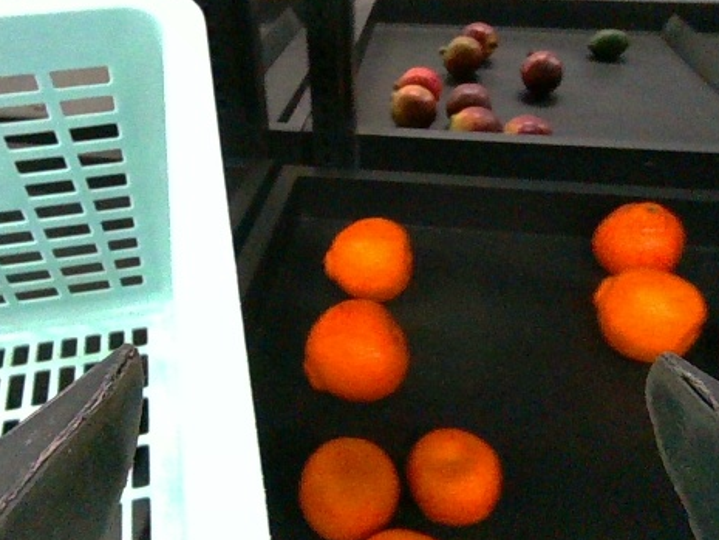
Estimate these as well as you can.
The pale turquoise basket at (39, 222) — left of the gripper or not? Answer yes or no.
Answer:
yes
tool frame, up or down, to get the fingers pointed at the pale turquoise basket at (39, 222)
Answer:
down
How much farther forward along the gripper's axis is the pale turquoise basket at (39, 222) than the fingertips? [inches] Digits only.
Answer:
8.0
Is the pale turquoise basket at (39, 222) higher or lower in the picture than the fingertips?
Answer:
higher
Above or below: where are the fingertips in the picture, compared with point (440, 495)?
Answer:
above
